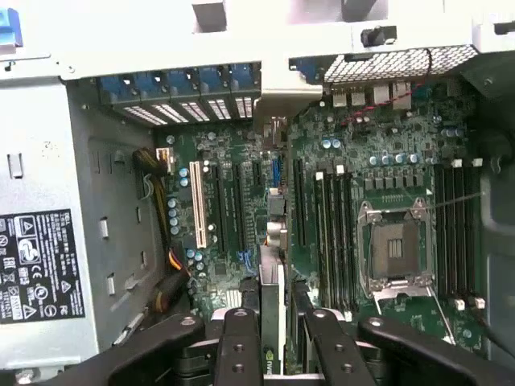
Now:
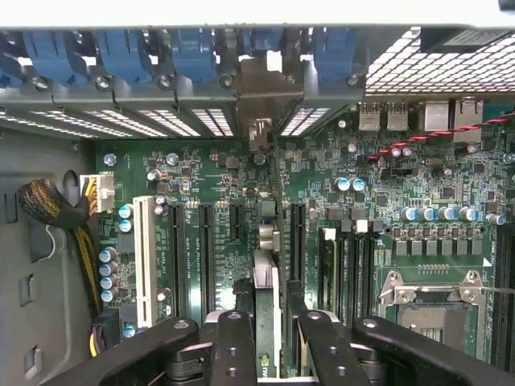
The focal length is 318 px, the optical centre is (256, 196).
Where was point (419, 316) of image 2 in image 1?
[385, 231]
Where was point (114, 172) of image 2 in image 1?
[173, 147]
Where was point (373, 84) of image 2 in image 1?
[336, 77]
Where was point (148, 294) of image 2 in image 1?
[202, 226]
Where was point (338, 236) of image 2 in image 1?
[325, 177]
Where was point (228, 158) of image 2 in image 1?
[249, 133]
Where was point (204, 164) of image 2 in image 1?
[233, 138]
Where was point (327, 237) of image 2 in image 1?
[317, 178]
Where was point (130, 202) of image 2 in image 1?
[186, 166]
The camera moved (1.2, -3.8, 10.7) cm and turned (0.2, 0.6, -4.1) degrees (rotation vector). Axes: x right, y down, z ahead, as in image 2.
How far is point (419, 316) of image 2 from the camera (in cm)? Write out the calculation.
Same point in image 1: (385, 231)
Lens distortion: small
With the camera's turn undone = (385, 231) rotated by (-0.2, -0.6, 4.1) degrees = (378, 241)
Parallax in y = 241 - 316 = -75 px
Pixels from centre = 241 - 196 = 45 px
Depth = (focal length × move down - pixels from centre × move ahead) / parallax = (318 × (-3.8) - 45 × 10.7) / (-75) = (-1208.4 - 481.5) / (-75) = -1689.9 / (-75) = 22.5 cm
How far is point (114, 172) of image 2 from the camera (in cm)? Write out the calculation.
Same point in image 1: (173, 147)
Lens distortion: small
With the camera's turn undone = (173, 147) rotated by (-0.2, -0.6, 4.1) degrees = (173, 142)
Parallax in x = 173 - 114 = 59 px
Pixels from centre = 173 - 256 = -83 px
Depth = (focal length × move right - pixels from centre × move ahead) / parallax = (318 × 1.2 - (-83) × 10.7) / 59 = (381.6 - (-888.1)) / 59 = 1269.7 / 59 = 21.5 cm
